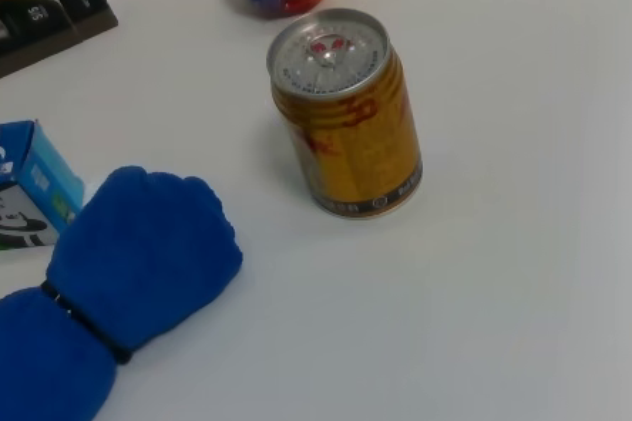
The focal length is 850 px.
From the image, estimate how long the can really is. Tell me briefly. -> 109 mm.
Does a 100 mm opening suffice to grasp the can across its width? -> yes
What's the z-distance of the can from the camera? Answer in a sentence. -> I'd estimate 408 mm.
